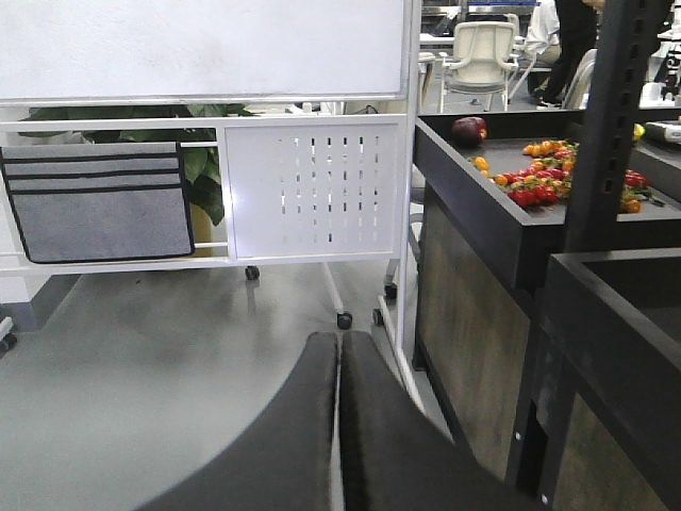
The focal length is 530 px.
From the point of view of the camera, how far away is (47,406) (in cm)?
149.1

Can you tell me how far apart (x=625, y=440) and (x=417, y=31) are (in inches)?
36.87

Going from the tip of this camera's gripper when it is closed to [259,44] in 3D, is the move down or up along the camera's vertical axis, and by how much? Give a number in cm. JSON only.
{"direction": "up", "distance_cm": 47.3}

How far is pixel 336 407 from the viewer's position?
104 mm

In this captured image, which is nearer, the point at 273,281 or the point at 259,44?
the point at 259,44

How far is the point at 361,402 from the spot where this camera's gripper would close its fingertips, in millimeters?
34

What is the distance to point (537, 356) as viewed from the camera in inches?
32.04

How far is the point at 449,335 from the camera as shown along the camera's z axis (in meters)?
1.282

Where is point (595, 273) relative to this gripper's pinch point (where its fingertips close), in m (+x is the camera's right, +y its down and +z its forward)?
(0.311, 0.011, 0.524)

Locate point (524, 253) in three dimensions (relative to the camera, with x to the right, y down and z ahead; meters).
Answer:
(0.264, 0.020, 0.757)

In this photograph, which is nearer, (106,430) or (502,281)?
(502,281)

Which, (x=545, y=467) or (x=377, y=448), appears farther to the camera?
(x=545, y=467)

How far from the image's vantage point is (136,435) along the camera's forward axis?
1388 mm

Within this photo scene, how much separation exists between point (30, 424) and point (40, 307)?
563 mm

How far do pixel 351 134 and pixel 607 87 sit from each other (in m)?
0.756

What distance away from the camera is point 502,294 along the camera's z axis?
0.958m

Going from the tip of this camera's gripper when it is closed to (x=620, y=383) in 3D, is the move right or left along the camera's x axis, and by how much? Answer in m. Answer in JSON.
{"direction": "right", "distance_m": 0.277}

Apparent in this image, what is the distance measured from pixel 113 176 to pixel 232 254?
13.65 inches

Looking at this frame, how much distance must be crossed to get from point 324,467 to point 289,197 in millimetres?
1296

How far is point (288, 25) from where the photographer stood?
46.73 inches

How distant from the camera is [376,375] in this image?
95 millimetres

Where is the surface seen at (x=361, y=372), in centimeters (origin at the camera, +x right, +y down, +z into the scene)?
(0.4, 2.4, 9.6)

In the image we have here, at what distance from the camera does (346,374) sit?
10.0 centimetres

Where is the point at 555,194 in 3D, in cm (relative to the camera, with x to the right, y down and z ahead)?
(41.3, -8.7, 101.0)

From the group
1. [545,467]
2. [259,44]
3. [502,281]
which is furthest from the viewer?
[259,44]

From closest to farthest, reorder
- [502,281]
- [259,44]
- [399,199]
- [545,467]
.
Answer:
[545,467]
[502,281]
[259,44]
[399,199]

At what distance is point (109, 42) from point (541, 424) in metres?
1.133
